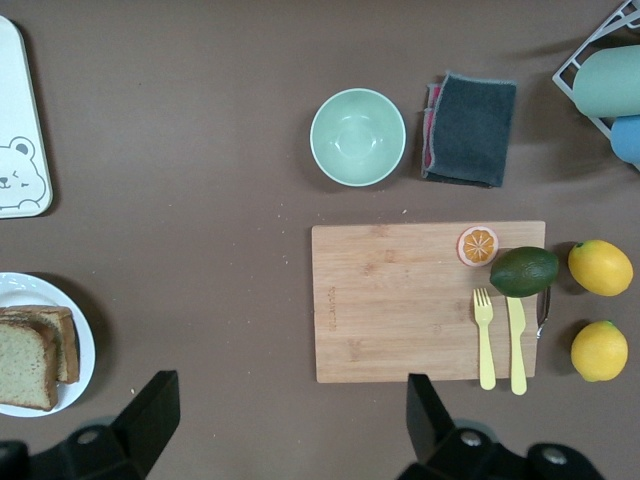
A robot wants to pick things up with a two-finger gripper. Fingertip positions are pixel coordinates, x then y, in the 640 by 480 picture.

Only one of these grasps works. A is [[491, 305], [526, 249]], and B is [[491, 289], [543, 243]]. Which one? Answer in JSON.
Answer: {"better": "B", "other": "finger_hits_object"}

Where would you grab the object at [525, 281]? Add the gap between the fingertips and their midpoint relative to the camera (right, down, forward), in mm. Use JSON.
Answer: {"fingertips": [[497, 293], [547, 246]], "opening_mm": 90, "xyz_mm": [269, 39, 518]}

